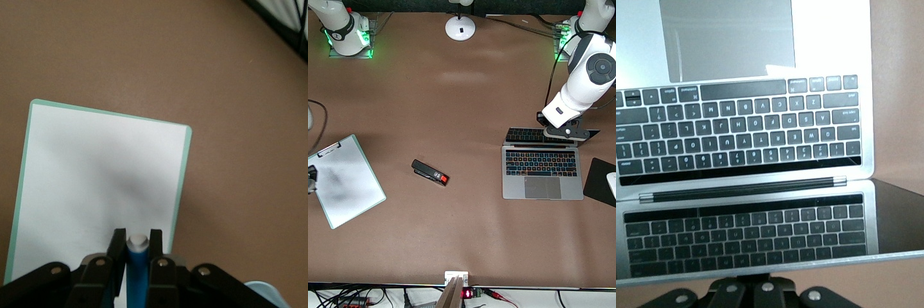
Query: How much distance separates the camera from the lid located at (751, 233), in meters? Leave out the unit.
Result: 0.20
Query: how far away is the point at (881, 173) from the camera in this shot
I need it in meters. Leave out the unit.
Result: 0.33
Query: How much distance lies between the point at (676, 223) and the lid located at (751, 233), point to point, in meters? Leave out the unit.
Result: 0.07
Query: From the point at (634, 172), how far is the point at (735, 12), in meters? Leave out the unit.
Result: 0.20
Query: the depth at the point at (735, 12), in meters? Leave out the unit.
Result: 0.30
Query: which is nearer, the point at (731, 261) or the point at (779, 12)
Result: point at (731, 261)
Query: Say how far the point at (657, 82) is from the point at (881, 173). I need it in meters. Leave out the unit.
Result: 0.27
Query: I'd like the distance from the camera to the point at (657, 82). I need it in meters. Leave out the unit.
Result: 0.30
